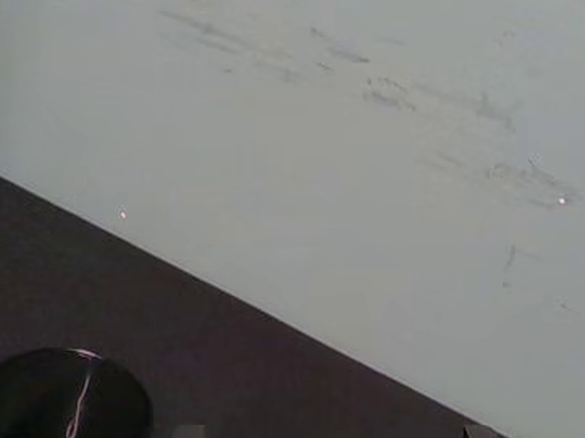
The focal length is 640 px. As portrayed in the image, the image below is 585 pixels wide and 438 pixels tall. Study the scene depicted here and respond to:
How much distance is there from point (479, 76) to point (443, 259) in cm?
11.4

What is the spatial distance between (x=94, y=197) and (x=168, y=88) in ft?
0.35

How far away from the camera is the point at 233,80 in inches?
16.44

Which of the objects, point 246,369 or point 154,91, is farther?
point 154,91

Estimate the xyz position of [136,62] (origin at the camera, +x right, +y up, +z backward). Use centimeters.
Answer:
(-10.4, 10.5, -43.7)

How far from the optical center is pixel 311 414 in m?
0.37

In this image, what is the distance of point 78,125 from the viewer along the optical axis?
46.6 cm

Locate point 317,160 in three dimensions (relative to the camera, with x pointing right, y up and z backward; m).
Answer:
(0.016, 0.037, -0.414)

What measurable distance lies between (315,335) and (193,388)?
0.394 ft

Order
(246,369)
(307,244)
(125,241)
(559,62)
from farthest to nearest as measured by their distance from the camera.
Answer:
(125,241), (307,244), (246,369), (559,62)

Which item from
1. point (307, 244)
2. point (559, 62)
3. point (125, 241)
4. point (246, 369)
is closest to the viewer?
point (559, 62)

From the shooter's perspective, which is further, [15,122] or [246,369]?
[15,122]

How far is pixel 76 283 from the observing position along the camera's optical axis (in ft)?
1.33

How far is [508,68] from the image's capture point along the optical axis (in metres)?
0.36

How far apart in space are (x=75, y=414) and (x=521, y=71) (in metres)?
0.29

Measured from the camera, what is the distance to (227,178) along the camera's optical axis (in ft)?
1.44

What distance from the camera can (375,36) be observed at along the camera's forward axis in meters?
0.38

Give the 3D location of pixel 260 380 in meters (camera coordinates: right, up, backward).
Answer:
(-0.019, -0.098, -0.380)

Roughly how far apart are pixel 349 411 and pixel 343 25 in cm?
23.3

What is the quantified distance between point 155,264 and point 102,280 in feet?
0.16

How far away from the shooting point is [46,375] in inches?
10.40

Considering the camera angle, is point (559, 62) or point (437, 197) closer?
point (559, 62)

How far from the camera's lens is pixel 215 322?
16.44 inches
